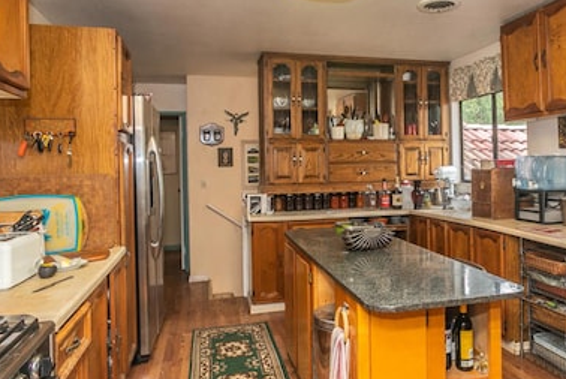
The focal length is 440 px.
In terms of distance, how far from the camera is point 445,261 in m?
2.06

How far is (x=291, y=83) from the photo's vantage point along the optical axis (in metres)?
4.23

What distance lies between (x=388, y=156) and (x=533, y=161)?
1.55 meters

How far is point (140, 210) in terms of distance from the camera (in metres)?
3.13

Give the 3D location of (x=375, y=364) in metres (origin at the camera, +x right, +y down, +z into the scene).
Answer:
(0.33, 0.62, 1.58)

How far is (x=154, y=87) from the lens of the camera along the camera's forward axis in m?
5.76

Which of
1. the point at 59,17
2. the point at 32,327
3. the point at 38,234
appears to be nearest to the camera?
the point at 32,327

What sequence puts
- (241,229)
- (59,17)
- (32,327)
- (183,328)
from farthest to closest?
(241,229)
(183,328)
(59,17)
(32,327)

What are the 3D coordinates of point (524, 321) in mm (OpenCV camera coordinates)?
(1602, 870, 2792)

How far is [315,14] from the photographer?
307 centimetres

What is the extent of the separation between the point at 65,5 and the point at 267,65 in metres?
1.71

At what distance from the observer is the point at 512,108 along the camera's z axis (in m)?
3.10

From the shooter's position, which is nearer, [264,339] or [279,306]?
[264,339]

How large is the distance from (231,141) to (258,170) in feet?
1.48

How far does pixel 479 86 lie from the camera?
3964 millimetres

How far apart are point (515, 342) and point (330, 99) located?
2771mm

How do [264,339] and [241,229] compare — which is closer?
[264,339]

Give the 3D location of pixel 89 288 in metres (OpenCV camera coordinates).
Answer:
(-0.74, 0.38, 1.90)

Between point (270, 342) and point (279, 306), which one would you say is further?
point (279, 306)

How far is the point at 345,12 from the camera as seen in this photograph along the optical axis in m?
3.02

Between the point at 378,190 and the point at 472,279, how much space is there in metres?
2.87

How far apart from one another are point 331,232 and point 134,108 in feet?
5.09

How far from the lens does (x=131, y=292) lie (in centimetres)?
303
